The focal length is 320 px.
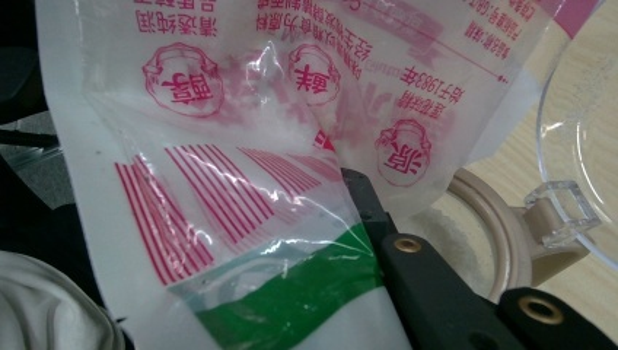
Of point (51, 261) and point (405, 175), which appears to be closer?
point (405, 175)

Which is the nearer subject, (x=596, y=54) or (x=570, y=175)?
(x=570, y=175)

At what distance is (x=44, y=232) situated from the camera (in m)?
0.336

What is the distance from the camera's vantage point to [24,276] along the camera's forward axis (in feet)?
0.890

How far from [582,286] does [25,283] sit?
1.339 ft

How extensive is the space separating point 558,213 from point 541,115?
0.182m

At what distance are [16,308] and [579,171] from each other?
0.441 m

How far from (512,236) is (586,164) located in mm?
168

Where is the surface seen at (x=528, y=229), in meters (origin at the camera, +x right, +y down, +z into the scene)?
(0.081, 0.020, 0.116)

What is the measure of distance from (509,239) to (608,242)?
138 mm

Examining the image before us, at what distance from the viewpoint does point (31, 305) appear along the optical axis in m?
0.258

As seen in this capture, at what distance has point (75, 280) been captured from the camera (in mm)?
298

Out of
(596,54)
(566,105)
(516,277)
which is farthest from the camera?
(596,54)

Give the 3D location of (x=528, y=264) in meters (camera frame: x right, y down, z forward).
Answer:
(0.076, 0.031, 0.109)

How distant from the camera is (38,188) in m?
1.112

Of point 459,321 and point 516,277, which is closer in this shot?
point 459,321

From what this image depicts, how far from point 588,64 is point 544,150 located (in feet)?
0.363

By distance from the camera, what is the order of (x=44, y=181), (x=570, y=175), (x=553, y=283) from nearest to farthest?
(x=553, y=283) < (x=570, y=175) < (x=44, y=181)

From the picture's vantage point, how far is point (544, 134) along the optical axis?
241 mm

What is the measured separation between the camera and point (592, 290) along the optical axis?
17.9 cm

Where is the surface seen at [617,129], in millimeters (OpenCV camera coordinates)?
(230, -34, 235)

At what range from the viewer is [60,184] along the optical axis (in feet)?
3.651

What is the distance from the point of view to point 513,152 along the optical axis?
23.6 centimetres
